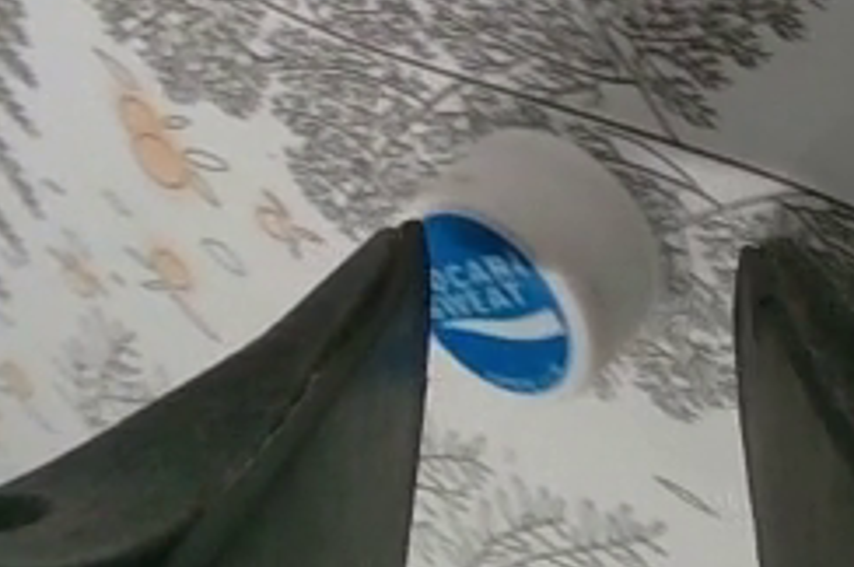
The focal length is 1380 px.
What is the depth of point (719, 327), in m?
0.16
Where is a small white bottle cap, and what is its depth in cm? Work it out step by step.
Location: (540, 246)
Endpoints: (440, 175), (615, 351)
Size in pixels = sqrt((615 - 440)^2 + (351 - 175)^2) = 248 px
Real size ≈ 2.9 cm
Distance = focal length * real size / size in pixels = 1380 * 2.9 / 248 = 16.1 cm
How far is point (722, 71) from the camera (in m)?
0.14
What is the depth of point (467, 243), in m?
0.15
